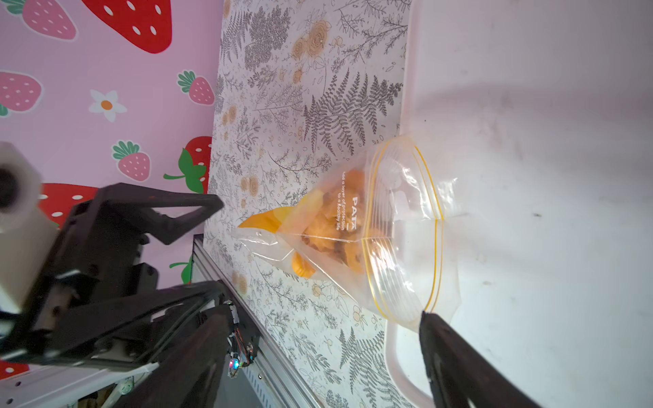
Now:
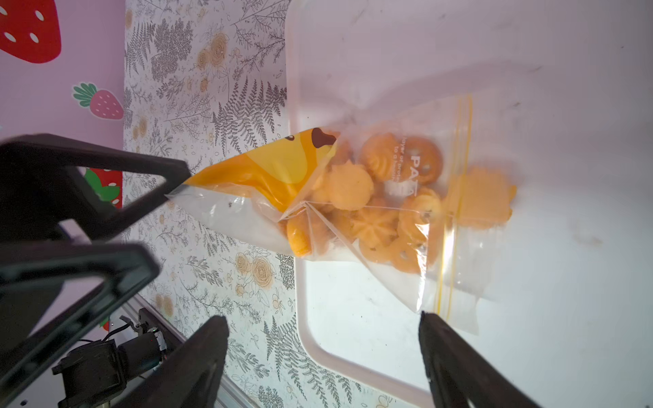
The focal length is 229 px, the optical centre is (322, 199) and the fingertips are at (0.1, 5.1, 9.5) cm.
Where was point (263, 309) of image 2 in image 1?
[341, 317]
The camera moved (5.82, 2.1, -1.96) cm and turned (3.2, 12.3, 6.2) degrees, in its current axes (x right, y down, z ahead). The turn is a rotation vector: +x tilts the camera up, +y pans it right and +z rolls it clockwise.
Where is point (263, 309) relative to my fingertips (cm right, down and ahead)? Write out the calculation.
Match in image 1: (341, 317)
Lens distortion: small
With the camera's turn undone = (341, 317) rotated by (-3.2, -12.3, -6.2) degrees = (305, 333)
Disparity in x = 305 - 263 = 42 px
Pixels from centre = 305 - 322 = -17 px
Depth = (focal length * move right - pixels from centre * move ahead) / disparity = (229 * 5.82 - (-17) * (-1.96)) / 42 = (1332.78 - 33.32) / 42 = 1299.46 / 42 = 30.9 cm
Right of the camera ~ -8.0 cm
Down from the camera ~ 13.9 cm
From the fingertips = (right, down, depth) - fingertips = (-8.0, 13.9, 30.9) - (0.1, 5.1, 9.5) = (-8.1, 8.8, 21.4) cm
Between the fingers? no
